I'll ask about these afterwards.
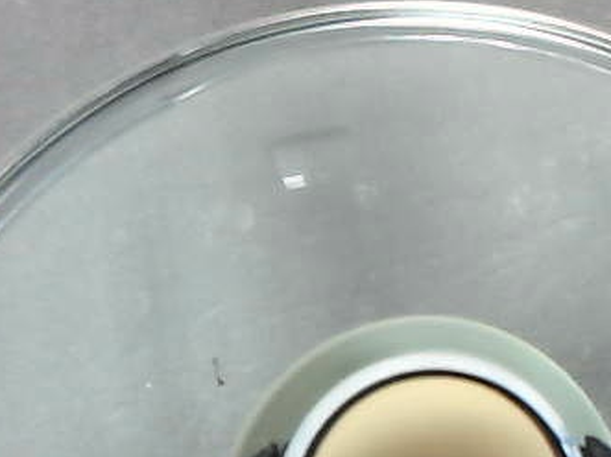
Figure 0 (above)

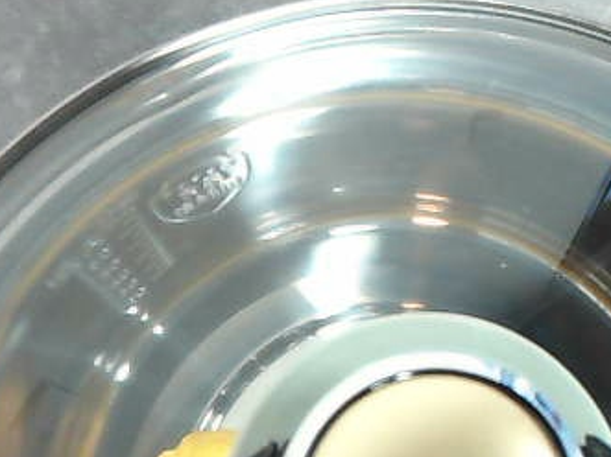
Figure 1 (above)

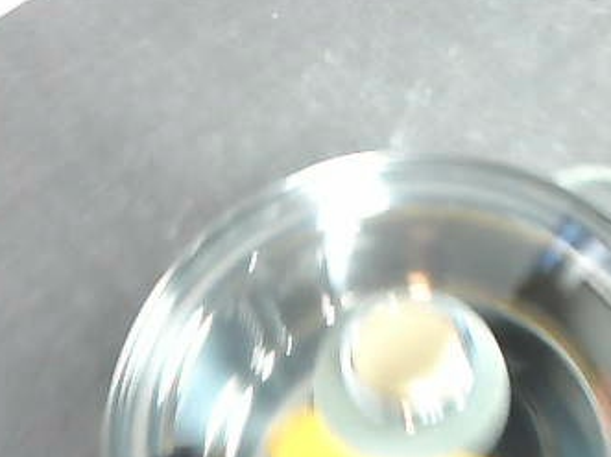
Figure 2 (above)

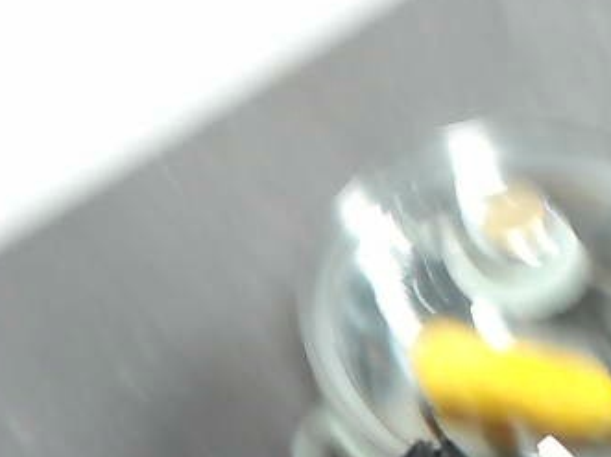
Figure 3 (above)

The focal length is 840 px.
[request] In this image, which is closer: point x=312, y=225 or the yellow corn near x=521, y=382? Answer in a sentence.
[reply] Of point x=312, y=225 and the yellow corn near x=521, y=382, the shallower in depth is the yellow corn near x=521, y=382.
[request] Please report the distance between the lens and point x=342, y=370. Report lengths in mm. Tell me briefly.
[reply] Point x=342, y=370 sits 444 millimetres from the camera.
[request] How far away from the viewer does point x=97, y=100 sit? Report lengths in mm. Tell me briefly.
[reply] The camera is separated from point x=97, y=100 by 797 millimetres.
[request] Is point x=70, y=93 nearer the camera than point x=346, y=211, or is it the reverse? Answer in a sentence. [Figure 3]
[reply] When point x=70, y=93 and point x=346, y=211 are compared by distance to the camera, the closer is point x=346, y=211.
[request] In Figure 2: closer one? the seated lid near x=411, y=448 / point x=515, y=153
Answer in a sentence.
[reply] Comparing the seated lid near x=411, y=448 and point x=515, y=153, the smaller distance from the camera belongs to the seated lid near x=411, y=448.
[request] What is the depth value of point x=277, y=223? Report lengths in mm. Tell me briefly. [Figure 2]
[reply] Point x=277, y=223 is at a depth of 371 millimetres.
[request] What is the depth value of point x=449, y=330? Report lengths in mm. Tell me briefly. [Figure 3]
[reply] Point x=449, y=330 appears at a camera distance of 509 millimetres.
